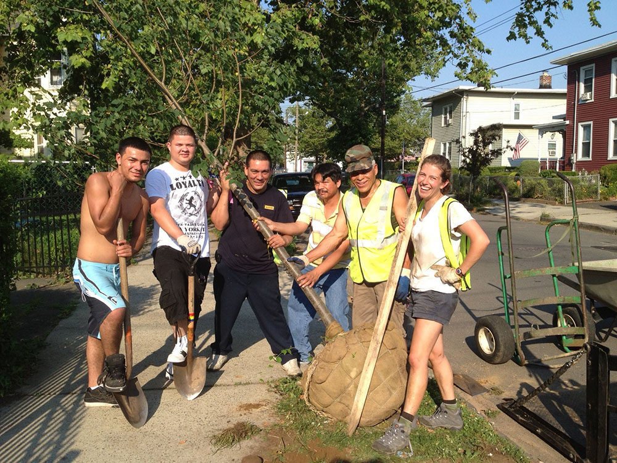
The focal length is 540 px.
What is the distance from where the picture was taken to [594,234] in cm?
1455

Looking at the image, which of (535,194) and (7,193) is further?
(535,194)

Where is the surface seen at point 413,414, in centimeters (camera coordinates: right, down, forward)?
(68, 119, 354)

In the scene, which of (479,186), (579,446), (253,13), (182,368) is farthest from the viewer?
(479,186)

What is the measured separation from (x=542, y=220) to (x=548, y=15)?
24.8 ft

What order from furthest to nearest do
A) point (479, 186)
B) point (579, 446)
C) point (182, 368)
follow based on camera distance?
point (479, 186) > point (182, 368) > point (579, 446)

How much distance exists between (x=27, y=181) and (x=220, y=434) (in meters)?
8.01

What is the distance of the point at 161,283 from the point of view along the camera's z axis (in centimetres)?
431

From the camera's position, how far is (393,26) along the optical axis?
11.2 m

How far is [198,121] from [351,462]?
136 inches

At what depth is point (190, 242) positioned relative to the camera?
4145 mm

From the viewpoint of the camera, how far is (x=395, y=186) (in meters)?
4.22

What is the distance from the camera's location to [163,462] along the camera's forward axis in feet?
11.1

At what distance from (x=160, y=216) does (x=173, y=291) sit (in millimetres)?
599

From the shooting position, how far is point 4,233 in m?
4.75

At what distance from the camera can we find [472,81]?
13.1 meters

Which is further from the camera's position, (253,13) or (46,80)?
(46,80)

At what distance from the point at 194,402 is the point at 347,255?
174 centimetres

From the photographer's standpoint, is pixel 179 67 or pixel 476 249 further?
pixel 179 67

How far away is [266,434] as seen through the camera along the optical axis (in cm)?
373

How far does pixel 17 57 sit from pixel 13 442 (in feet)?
30.6

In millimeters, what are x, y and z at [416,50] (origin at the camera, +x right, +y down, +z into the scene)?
(2396, -4017, 12102)

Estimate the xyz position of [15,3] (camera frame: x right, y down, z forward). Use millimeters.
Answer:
(-4876, -3797, 9055)
